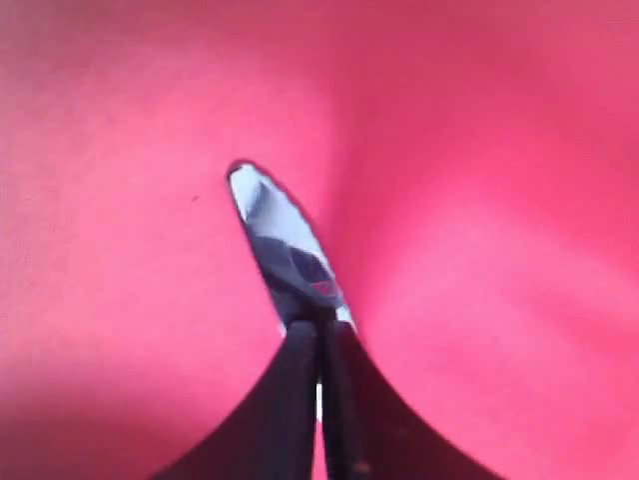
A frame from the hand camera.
Prompt: How far is the spot at x=319, y=38 from me, looking through this camera?
[A] 65 millimetres
[B] 37 millimetres
[C] 195 millimetres
[D] 112 millimetres
Response: D

Prompt: What's the range from the camera to the spot at x=243, y=320?
[A] 307 millimetres
[B] 193 millimetres
[C] 122 millimetres
[D] 77 millimetres
Response: C

Prompt: What's the depth to the spot at x=406, y=239?
[A] 66 millimetres
[B] 264 millimetres
[C] 132 millimetres
[D] 527 millimetres
Response: C

Prompt: What depth would a depth sensor at the camera report for the spot at x=139, y=433?
[A] 81 millimetres
[B] 121 millimetres
[C] 55 millimetres
[D] 179 millimetres
Response: B

Prompt: Need depth of the spot at x=497, y=206 from the camera.
[A] 139 millimetres
[B] 70 millimetres
Response: A

Prompt: What distance is the spot at x=626, y=420 from the camera at?
[A] 371 millimetres
[B] 816 millimetres
[C] 77 millimetres
[D] 169 millimetres
Response: D

Prompt: distance from camera to the spot at x=135, y=169?
[A] 107 millimetres
[B] 67 millimetres
Response: A

Prompt: Give me the direct distance from the spot at x=406, y=239 to the spot at x=626, y=420.
[A] 52 millimetres
[B] 231 millimetres
[C] 109 millimetres
[D] 24 millimetres
Response: C

